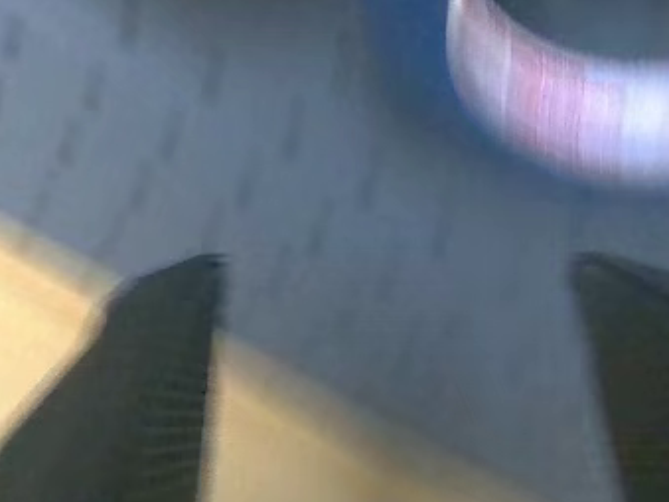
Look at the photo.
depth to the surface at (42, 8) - 18.7 cm
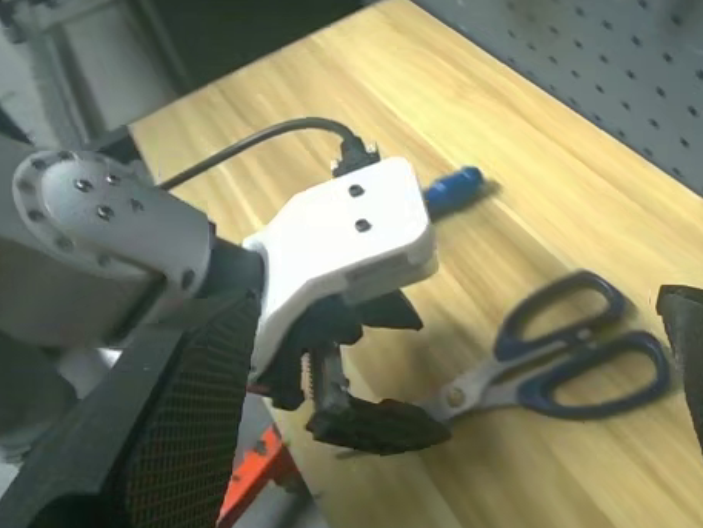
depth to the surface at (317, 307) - 23.2 cm
